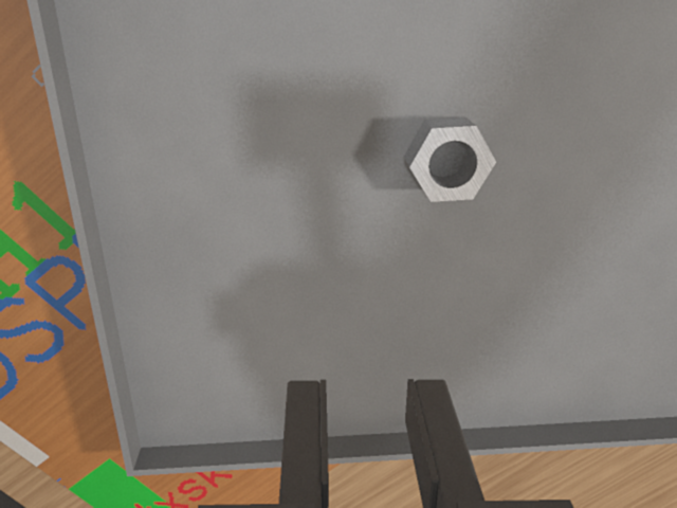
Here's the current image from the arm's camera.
[request] Is the nut seen at (465,175) more than 10 cm from where the picture was taken? True or false?
[reply] True.
[request] What distance is the tray seen at (332,239) from the camera at?
[reply] Around 23.5 cm.
[request] Report the depth value at the spot at pixel (499,400).
[reply] Around 27.1 cm.
